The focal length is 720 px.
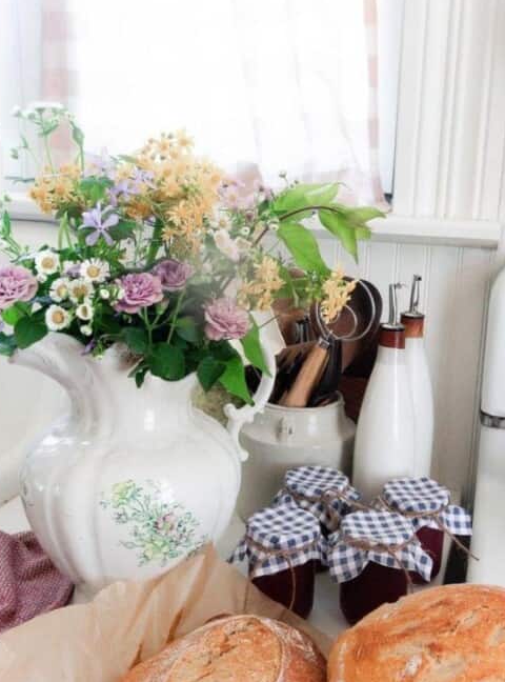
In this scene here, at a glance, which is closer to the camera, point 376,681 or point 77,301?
point 376,681

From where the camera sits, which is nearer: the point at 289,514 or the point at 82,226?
the point at 82,226

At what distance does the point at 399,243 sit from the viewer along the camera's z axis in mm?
924

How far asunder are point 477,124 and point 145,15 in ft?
1.77

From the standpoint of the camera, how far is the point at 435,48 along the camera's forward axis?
86 centimetres

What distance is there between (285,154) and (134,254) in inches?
18.6

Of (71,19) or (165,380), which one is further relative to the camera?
(71,19)

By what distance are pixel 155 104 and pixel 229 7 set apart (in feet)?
0.61

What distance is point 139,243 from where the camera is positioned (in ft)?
1.99

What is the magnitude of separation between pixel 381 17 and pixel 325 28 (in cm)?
9

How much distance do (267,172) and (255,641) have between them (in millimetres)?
689

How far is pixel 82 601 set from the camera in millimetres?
665

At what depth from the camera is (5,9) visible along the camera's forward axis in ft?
4.05

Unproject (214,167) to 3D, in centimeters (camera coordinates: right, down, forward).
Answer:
(-3, -14, 58)

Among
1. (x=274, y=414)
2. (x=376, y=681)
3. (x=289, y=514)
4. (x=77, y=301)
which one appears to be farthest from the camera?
(x=274, y=414)

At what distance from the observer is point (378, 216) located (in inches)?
26.0

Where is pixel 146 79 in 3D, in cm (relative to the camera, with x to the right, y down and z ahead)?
(-16, -40, 110)

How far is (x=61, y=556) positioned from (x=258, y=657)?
0.22 m

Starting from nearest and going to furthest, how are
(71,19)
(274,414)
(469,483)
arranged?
1. (274,414)
2. (469,483)
3. (71,19)

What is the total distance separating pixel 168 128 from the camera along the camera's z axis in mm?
1117

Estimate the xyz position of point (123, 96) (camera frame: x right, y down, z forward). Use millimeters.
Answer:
(-201, -383, 1116)

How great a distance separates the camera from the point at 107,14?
1109mm

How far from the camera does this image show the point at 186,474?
0.62m
